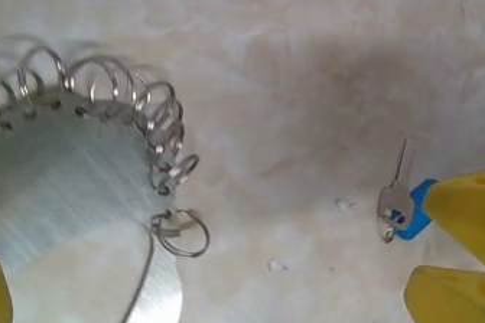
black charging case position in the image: Can't see any black charging case.
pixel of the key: <397, 204>
